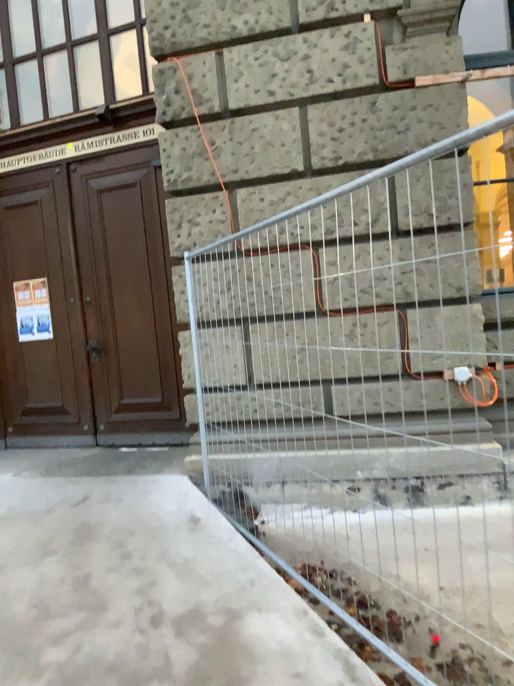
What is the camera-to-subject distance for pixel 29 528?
365 cm

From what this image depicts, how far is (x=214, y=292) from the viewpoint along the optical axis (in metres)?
3.49

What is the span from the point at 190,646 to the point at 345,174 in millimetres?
3106

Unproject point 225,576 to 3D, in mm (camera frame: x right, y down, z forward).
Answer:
(-153, 1191, 2816)

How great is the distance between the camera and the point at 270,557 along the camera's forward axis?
9.98 ft

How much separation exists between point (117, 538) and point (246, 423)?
1.01 metres

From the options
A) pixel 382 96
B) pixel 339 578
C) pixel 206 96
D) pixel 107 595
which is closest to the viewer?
pixel 107 595

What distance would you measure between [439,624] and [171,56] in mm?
4037

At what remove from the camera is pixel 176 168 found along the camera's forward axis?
430 cm

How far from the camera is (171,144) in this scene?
432 cm

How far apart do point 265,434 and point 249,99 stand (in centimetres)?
248

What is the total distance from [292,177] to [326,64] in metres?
0.82

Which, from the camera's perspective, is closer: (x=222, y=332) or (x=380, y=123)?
(x=222, y=332)

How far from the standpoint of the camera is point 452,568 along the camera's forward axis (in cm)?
298

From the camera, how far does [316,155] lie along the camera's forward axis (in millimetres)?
4090

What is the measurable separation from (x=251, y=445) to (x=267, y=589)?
871 mm

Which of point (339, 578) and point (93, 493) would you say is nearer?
point (339, 578)

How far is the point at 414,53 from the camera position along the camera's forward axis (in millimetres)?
3967

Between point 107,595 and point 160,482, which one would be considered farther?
point 160,482

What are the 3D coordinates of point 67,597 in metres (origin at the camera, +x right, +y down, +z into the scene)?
(-0.90, 1.25, 2.72)

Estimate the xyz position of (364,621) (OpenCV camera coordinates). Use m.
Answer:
(0.51, 1.34, 2.67)

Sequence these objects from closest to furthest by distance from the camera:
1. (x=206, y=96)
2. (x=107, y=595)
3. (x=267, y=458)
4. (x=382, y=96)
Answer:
(x=107, y=595) → (x=267, y=458) → (x=382, y=96) → (x=206, y=96)

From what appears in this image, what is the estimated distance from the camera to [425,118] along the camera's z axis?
3.94 meters
